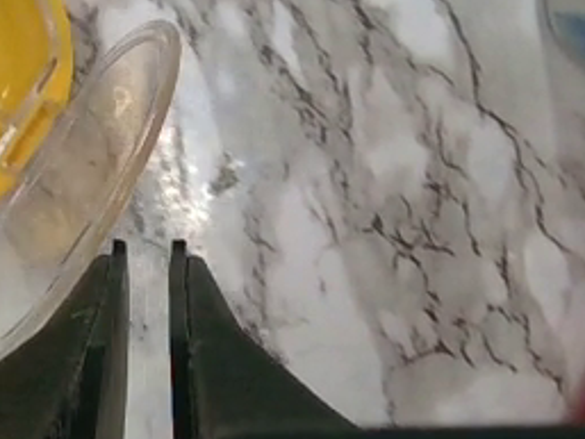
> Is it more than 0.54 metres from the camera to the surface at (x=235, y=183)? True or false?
False.
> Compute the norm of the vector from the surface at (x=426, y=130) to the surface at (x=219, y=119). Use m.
Close to 0.056 metres.
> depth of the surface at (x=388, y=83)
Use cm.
About 23.2 centimetres from the camera.
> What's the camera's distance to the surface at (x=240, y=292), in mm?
Its depth is about 236 millimetres.
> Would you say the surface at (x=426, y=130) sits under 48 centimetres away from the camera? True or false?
True.
